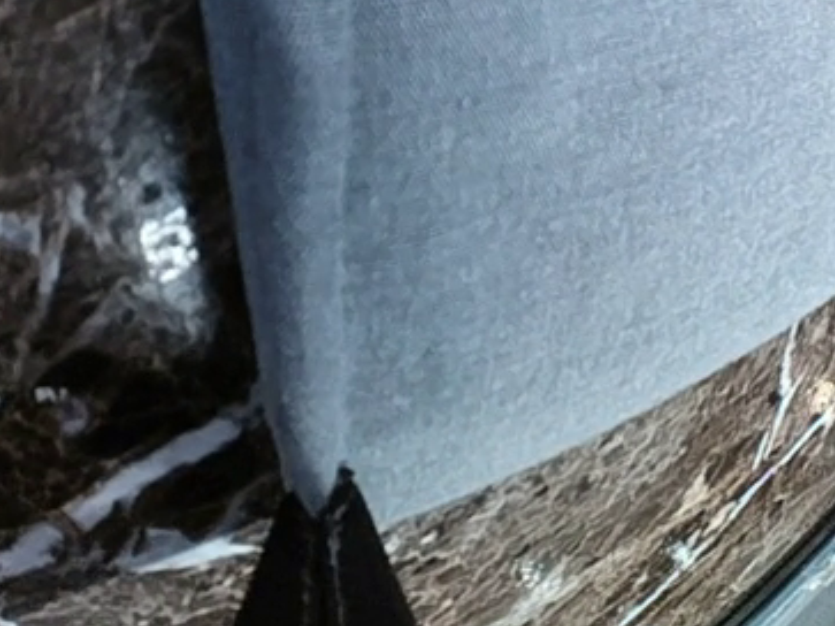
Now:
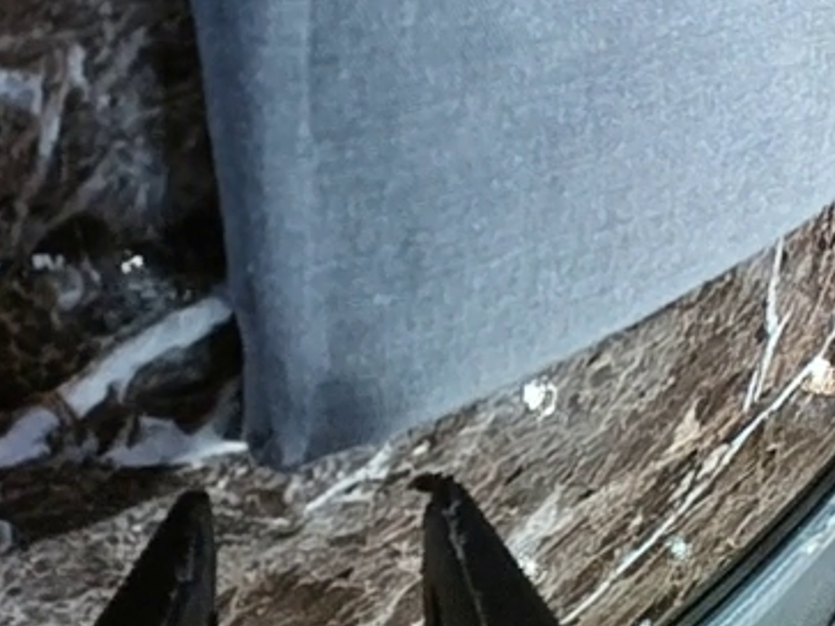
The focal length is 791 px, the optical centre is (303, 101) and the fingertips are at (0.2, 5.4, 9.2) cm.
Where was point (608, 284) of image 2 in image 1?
[629, 376]
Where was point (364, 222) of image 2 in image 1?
[387, 334]
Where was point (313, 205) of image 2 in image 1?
[343, 328]
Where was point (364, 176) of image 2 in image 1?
[390, 295]
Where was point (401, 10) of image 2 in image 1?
[438, 135]
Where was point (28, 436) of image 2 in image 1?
[34, 549]
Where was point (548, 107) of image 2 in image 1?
[583, 219]
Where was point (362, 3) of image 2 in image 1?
[397, 130]
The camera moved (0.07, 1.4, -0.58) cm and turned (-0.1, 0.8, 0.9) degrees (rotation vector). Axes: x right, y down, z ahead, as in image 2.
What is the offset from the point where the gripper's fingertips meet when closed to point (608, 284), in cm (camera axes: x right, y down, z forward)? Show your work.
In image 1: (629, 376)
Lens distortion: too large to triangulate
Depth ~ 11.0 cm
Right of the camera ~ 4.5 cm
Down from the camera ~ 2.7 cm
Offset = (right, down, depth) - fingertips = (4.5, 2.7, 11.0) - (0.2, 5.4, 9.2) = (4.3, -2.7, 1.8) cm
Would the fingertips close on that exact spot? no
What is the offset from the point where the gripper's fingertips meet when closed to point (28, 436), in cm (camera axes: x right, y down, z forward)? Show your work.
In image 1: (34, 549)
Lens distortion: too large to triangulate
Depth ~ 8.8 cm
Right of the camera ~ -3.4 cm
Down from the camera ~ 4.1 cm
Offset = (right, down, depth) - fingertips = (-3.4, 4.1, 8.8) - (0.2, 5.4, 9.2) = (-3.6, -1.3, -0.4) cm
Would the fingertips close on that exact spot? maybe
